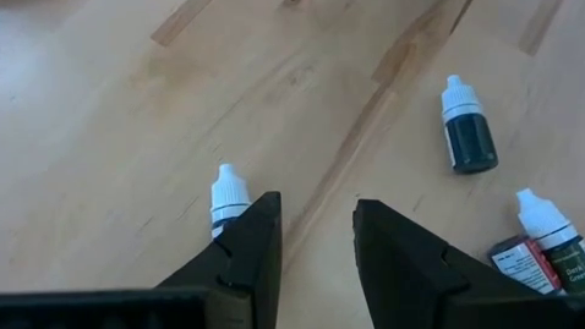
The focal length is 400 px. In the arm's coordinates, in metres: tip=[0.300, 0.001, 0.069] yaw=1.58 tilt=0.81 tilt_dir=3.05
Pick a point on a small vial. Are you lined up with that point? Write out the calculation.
Small vial: pixel (469, 136)
Where the gripper would land if it went straight down: (295, 255)
Gap right in the picture ≈ 0.077 m
Gap up in the picture ≈ 0.048 m
Picture right, in the arm's axes = (cos(yaw), sin(yaw)) = (cos(1.58), sin(1.58)) = (-0.009, 1.000)
Picture up, in the arm's axes = (-sin(yaw), cos(yaw)) = (-1.000, -0.009)
Move = gap right · picture right + gap up · picture up = 0.077 · (-0.009, 1.000) + 0.048 · (-1.000, -0.009) = (-0.049, 0.077) m
Target = tip + move = (0.300, 0.001) + (-0.049, 0.077) = (0.251, 0.078) m
Length of the move = √((-0.049)² + 0.077²) = 0.091 m
Lined up (within 0.02 m)? 0.091 ≥ 0.02, so no
